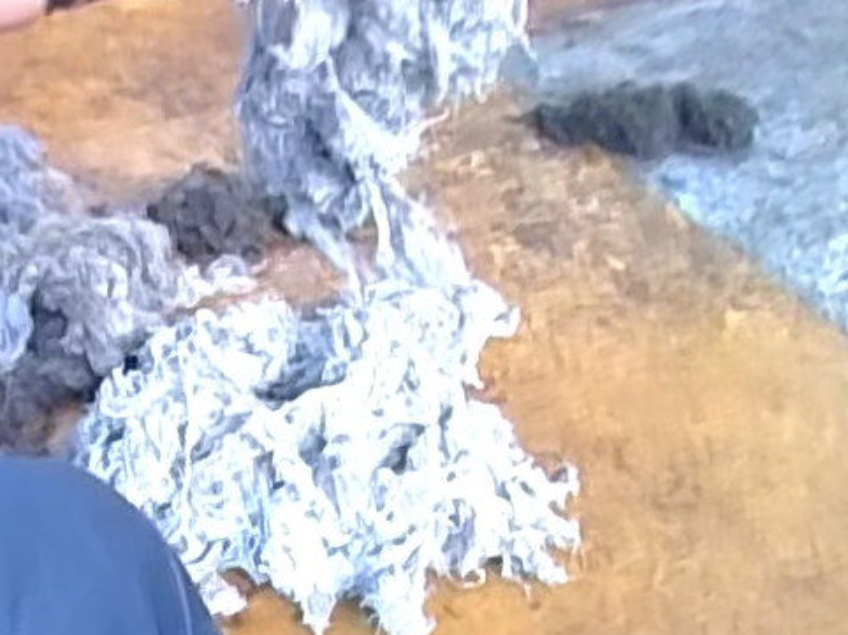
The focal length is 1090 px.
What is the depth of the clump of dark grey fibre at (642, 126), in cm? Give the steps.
Endpoints: (527, 117), (758, 117)
Actual size ≈ 30.2 cm
Size in the image = 758 - 527 = 231 px
Depth = focal length * actual size / size in the image = 1090 * 30.2 / 231 = 142.5 cm
